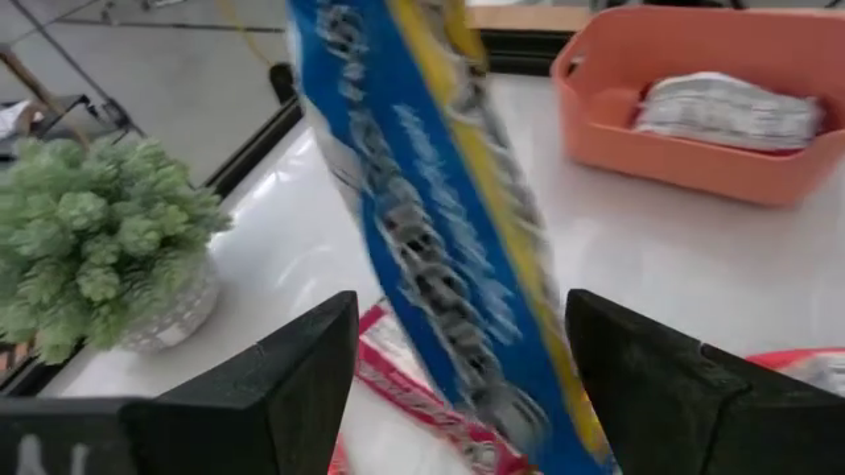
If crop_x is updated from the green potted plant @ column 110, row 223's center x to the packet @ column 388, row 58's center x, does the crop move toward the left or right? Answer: right
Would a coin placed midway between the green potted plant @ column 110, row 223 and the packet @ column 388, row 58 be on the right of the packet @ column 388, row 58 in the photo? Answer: no
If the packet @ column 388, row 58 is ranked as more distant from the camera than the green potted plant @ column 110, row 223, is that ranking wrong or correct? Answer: wrong
